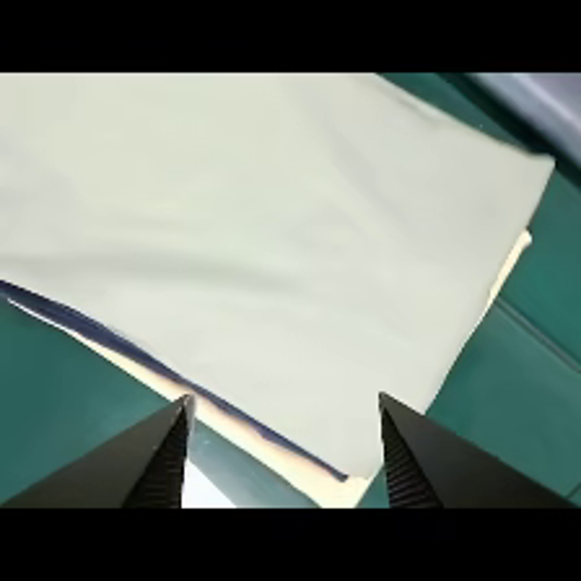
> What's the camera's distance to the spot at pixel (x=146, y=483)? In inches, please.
The spot at pixel (x=146, y=483) sits about 5.1 inches away.
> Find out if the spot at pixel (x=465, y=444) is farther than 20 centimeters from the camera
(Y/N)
N
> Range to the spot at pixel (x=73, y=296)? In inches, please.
It's roughly 17.5 inches from the lens.
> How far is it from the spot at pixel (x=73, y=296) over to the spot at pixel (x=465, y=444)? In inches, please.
Straight line: 14.5 inches.
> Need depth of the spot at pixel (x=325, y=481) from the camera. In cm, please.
I'd estimate 41.7 centimeters.
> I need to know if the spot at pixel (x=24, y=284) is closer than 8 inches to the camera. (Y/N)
N
